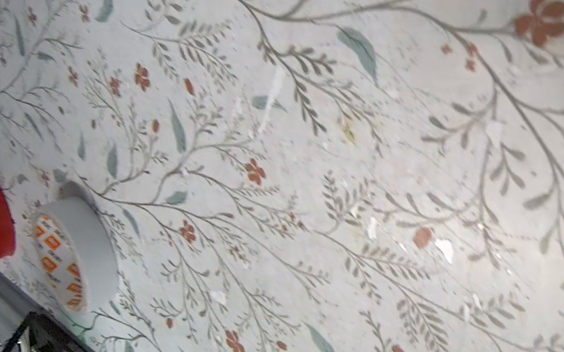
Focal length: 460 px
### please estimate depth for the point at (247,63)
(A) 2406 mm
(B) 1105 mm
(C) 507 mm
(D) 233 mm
D

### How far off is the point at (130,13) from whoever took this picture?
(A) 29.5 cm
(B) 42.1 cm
A

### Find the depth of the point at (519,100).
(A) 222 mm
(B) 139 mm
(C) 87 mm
B

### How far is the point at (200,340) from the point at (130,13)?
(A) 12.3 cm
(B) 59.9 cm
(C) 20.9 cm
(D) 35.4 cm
C

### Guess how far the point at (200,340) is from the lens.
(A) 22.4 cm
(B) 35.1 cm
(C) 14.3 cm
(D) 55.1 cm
B

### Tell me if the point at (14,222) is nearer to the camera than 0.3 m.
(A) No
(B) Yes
A

